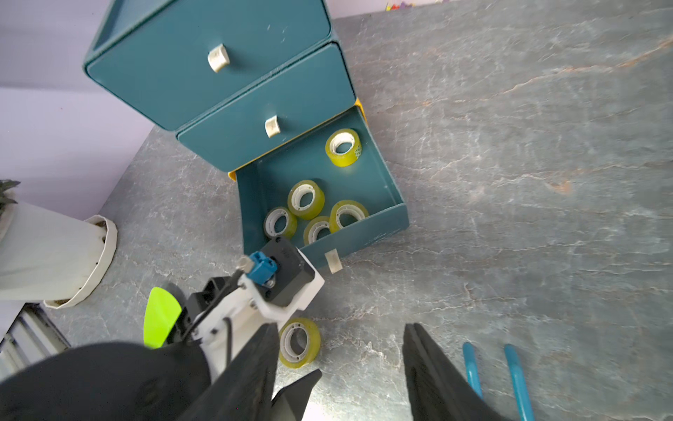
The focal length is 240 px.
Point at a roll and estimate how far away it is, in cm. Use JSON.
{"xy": [342, 136], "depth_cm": 33.7}
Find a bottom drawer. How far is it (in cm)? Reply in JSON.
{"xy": [363, 181], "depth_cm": 31.7}
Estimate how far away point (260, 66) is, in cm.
20.9
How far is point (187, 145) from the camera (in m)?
0.25
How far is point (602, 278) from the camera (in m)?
0.20
